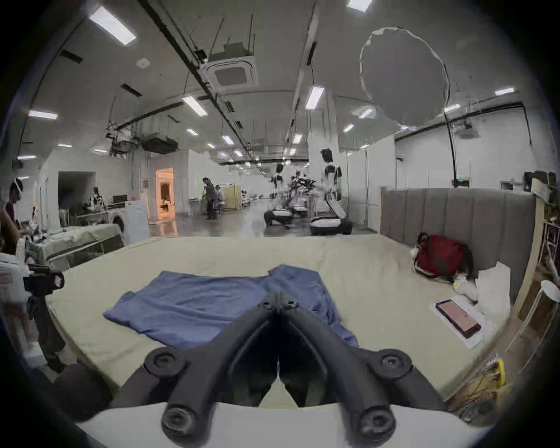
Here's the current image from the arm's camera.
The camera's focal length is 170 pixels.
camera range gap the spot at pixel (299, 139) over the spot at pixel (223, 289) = 676 centimetres
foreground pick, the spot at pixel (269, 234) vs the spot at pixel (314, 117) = The spot at pixel (269, 234)
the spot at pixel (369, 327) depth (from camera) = 31 centimetres
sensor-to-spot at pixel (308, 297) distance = 44 centimetres
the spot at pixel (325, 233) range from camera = 262 centimetres
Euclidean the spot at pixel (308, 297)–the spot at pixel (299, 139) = 809 centimetres
